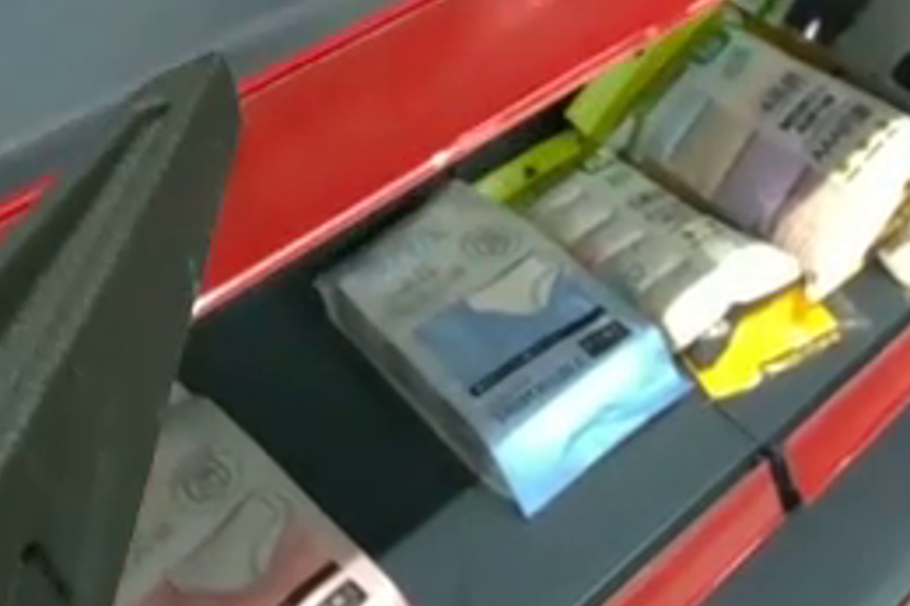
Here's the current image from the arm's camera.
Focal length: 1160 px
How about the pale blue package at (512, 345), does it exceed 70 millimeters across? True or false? true
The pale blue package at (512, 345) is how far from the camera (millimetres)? 655 millimeters
